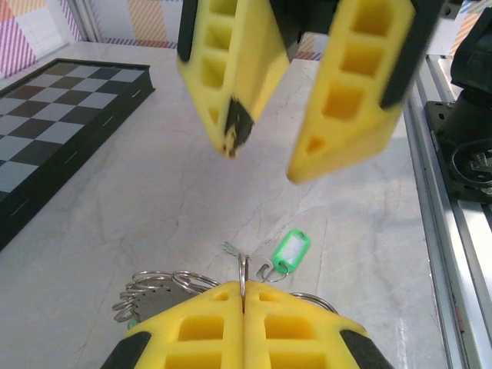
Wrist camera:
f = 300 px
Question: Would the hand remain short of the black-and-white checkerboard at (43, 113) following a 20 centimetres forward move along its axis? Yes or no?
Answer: yes

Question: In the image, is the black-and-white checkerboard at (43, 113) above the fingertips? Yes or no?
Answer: yes

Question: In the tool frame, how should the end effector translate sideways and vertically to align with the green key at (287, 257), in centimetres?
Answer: 4.1 centimetres right; 10.4 centimetres down

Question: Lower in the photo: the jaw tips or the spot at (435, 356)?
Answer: the spot at (435, 356)

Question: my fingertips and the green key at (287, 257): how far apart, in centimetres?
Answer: roughly 18.5 centimetres

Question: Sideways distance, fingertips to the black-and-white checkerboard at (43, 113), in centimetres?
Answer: 25.8 centimetres left

